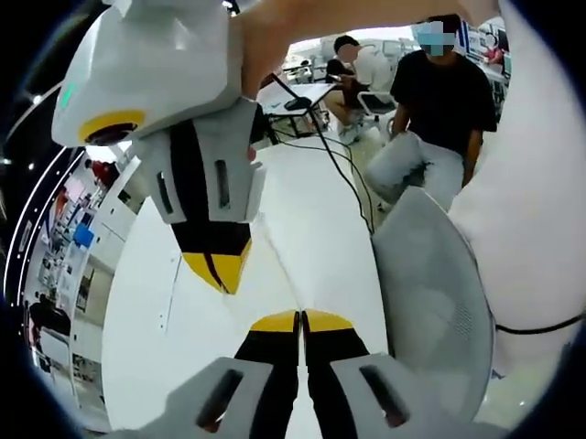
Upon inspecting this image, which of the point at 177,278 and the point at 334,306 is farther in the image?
the point at 177,278

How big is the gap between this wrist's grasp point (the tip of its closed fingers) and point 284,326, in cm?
4.0

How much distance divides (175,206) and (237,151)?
0.176 feet

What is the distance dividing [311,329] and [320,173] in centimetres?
54.0

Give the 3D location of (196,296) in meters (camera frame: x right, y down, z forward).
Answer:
(-0.279, 0.208, 0.448)

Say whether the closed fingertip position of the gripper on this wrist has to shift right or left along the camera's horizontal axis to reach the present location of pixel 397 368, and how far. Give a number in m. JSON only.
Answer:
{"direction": "right", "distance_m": 0.036}

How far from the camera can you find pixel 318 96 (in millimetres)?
651

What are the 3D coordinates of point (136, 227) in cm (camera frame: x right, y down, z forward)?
(-89.8, 3.8, 80.1)

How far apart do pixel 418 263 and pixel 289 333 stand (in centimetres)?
28.6

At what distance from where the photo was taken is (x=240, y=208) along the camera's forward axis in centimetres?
9.9

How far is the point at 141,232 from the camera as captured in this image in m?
0.748

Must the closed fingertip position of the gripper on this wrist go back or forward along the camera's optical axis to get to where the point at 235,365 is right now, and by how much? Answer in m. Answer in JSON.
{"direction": "back", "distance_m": 0.075}

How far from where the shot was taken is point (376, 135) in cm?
179.2

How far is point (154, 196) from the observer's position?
9.9cm

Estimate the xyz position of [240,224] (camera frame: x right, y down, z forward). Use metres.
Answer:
(-0.033, 0.002, 0.108)

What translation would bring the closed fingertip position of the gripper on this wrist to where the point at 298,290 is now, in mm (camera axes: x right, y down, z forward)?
(1, 97, 267)

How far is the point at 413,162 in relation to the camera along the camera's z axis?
0.717 meters

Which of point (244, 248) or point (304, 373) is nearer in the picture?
point (244, 248)

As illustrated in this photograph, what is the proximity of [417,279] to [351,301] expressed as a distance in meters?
0.136

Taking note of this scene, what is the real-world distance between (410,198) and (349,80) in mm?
1607

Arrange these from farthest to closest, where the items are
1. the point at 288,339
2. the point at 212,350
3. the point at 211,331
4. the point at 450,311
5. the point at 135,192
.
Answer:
the point at 135,192
the point at 211,331
the point at 212,350
the point at 450,311
the point at 288,339

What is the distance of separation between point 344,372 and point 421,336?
31.1 cm

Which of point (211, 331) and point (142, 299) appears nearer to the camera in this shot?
point (211, 331)

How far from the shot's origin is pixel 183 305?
44.2cm

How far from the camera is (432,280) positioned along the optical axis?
24.4 centimetres

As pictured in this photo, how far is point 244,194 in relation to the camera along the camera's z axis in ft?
0.313

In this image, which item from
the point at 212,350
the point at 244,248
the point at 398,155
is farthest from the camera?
the point at 398,155
